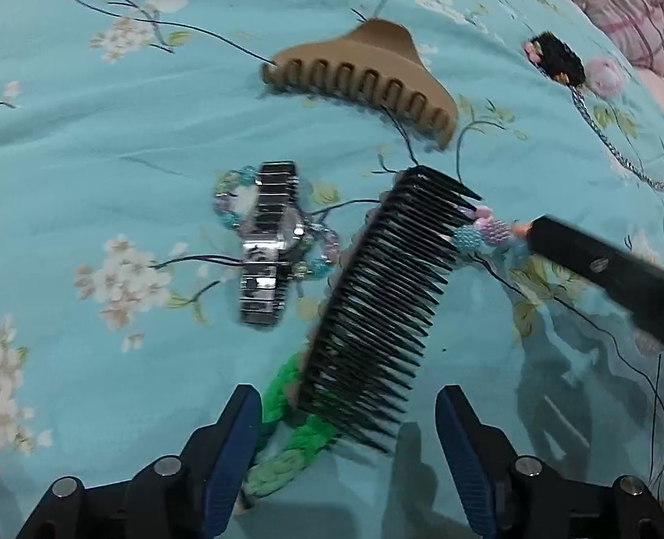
**From the camera, how far is point (235, 512)? Roughly is fine. Tell me briefly.**
Depth: 12 centimetres.

**Could you estimate how far point (616, 490) is from the camera? Roughly is fine. Tell me briefly.**
The depth is 5 centimetres.

**Depth estimate for point (492, 321), please. Roughly is fine. Tell me briefly.**
Estimated at 16 centimetres.

